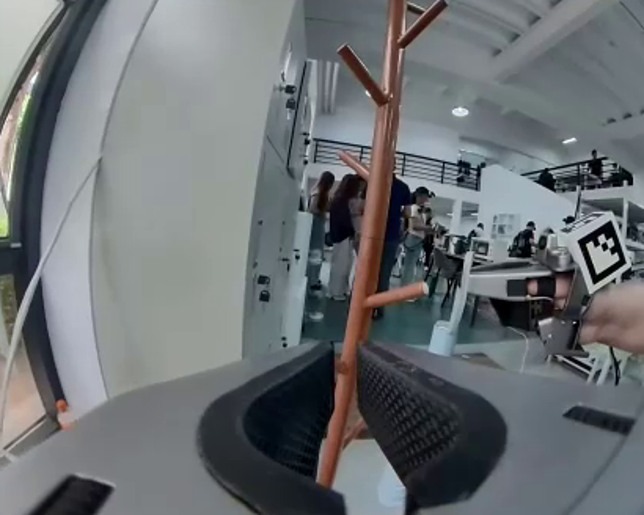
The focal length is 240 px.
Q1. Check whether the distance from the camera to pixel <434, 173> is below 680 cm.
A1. Yep.

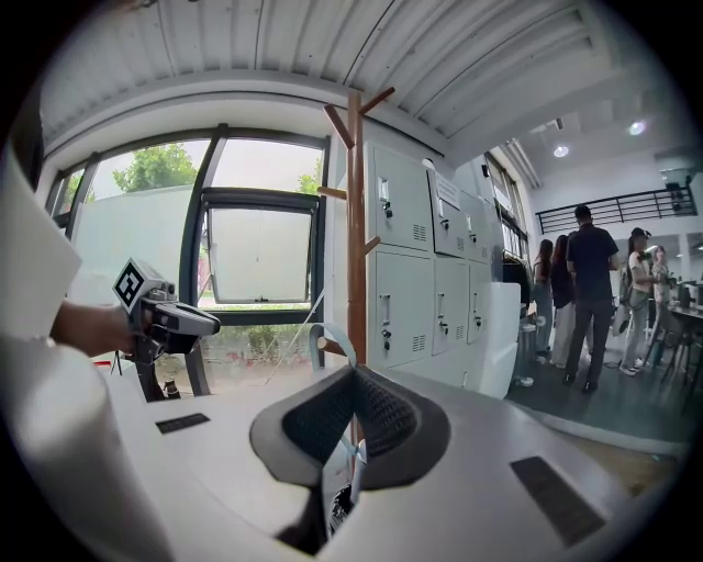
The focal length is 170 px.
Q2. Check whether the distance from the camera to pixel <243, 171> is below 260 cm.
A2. Yep.

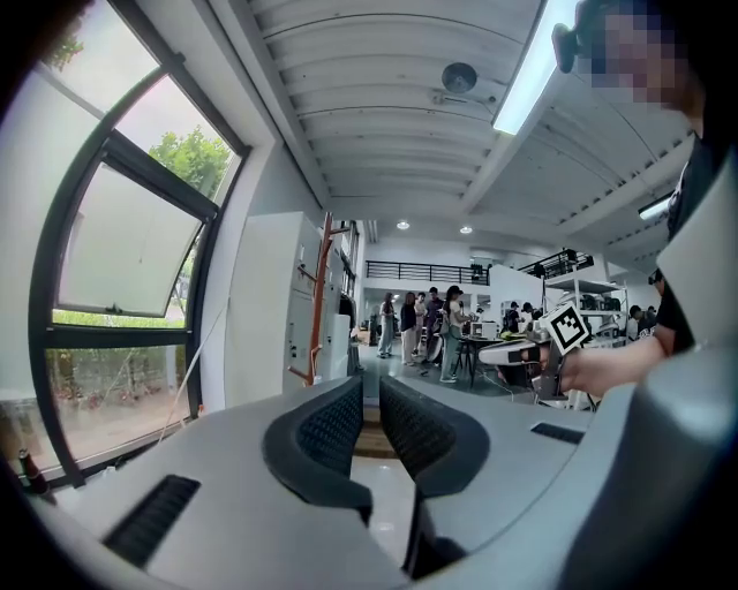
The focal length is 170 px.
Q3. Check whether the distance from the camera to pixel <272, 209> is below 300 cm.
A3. Yep.

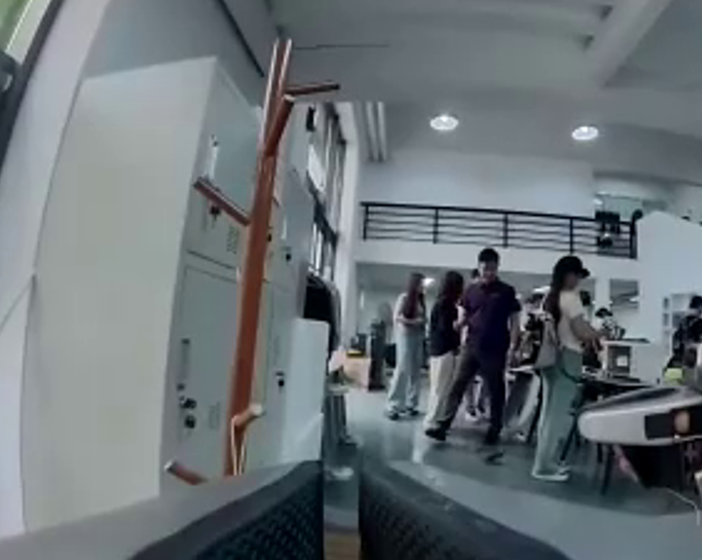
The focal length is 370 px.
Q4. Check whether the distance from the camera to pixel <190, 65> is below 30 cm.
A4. Nope.

